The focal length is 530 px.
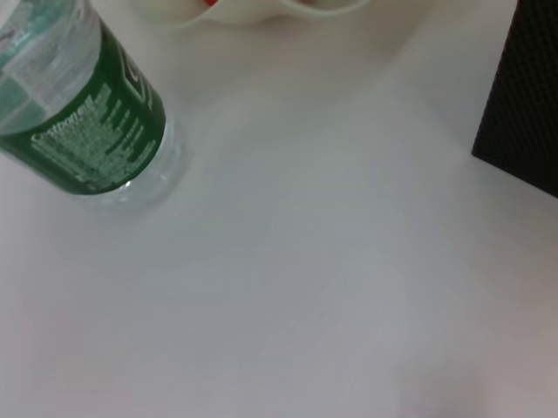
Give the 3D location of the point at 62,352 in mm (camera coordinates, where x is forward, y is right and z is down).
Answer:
(225, -94, 60)

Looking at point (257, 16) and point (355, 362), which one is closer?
point (355, 362)

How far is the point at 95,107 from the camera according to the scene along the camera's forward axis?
176 mm

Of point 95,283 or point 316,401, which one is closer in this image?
point 316,401

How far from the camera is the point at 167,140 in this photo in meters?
0.223

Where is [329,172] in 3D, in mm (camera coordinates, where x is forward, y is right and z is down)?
(231, 19, -16)

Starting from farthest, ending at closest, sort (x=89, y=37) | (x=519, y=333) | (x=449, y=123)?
(x=449, y=123)
(x=519, y=333)
(x=89, y=37)

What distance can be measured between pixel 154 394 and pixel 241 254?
65mm

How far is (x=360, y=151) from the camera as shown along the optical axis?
0.762ft

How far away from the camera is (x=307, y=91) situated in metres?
0.247

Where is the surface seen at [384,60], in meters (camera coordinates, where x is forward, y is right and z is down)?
(0.246, 0.046, -0.069)

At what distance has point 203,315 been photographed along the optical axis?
0.720 feet

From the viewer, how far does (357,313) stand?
8.23 inches

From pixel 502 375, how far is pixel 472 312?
24mm

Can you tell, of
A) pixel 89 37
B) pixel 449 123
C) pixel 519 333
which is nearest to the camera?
pixel 89 37

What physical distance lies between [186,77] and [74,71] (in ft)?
0.332

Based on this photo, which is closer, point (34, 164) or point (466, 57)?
point (34, 164)

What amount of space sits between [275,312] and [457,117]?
11.4cm

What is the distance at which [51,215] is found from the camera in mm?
248

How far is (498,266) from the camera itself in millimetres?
206

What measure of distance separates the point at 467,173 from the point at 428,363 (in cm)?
7.9

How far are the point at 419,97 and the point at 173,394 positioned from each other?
0.537 feet

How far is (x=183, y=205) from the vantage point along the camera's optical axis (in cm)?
23.8
